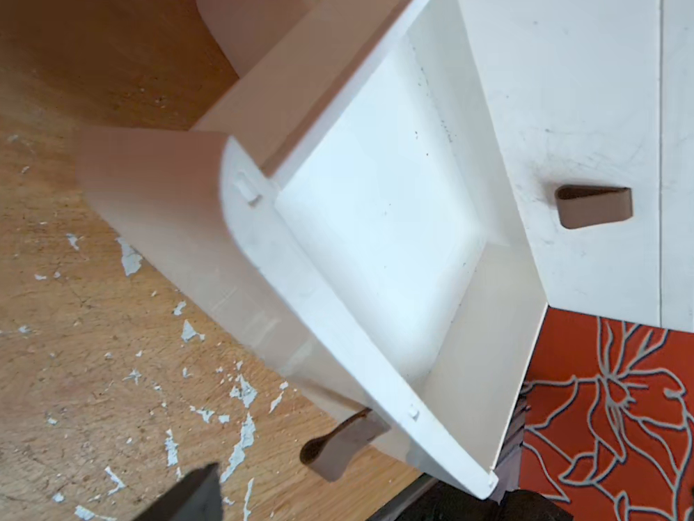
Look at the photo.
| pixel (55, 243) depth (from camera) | 23.7 cm |
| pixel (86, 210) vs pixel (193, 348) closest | pixel (86, 210) |
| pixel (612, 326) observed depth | 71.6 cm |
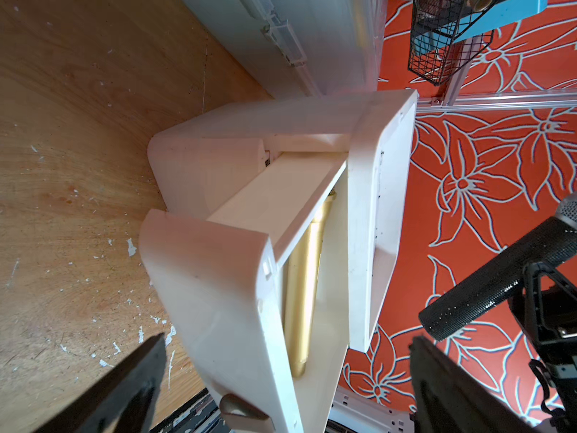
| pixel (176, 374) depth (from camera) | 35.7 cm |
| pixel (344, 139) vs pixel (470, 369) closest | pixel (344, 139) |
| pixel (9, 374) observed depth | 19.3 cm |
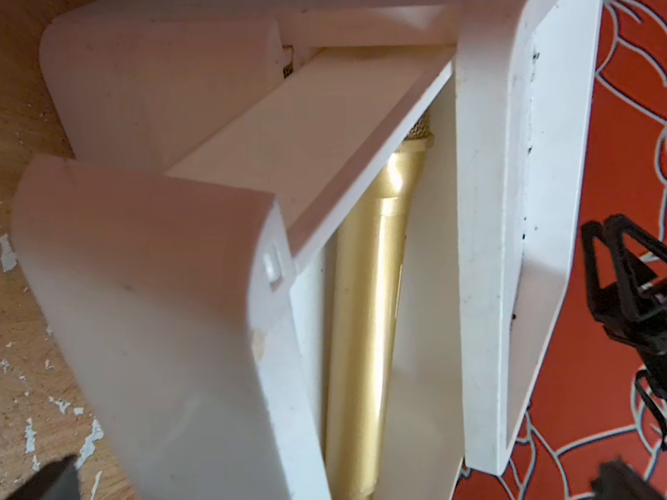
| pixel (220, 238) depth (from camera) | 9.8 cm |
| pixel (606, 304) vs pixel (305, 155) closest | pixel (305, 155) |
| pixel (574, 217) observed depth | 40.0 cm |
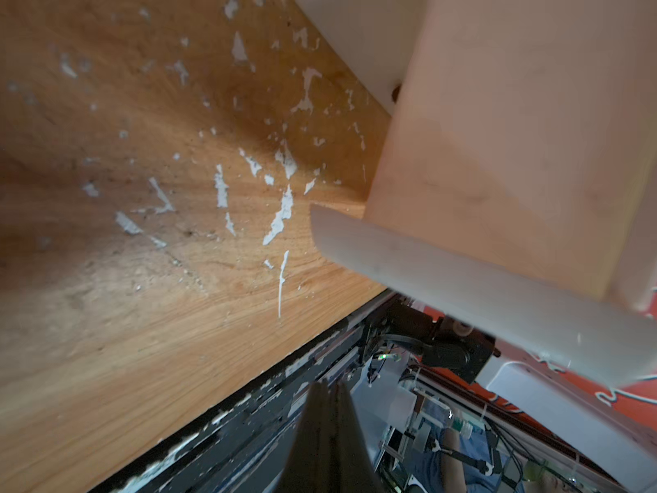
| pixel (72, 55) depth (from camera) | 8.1 cm |
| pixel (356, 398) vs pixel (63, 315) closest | pixel (63, 315) |
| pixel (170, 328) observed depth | 13.5 cm |
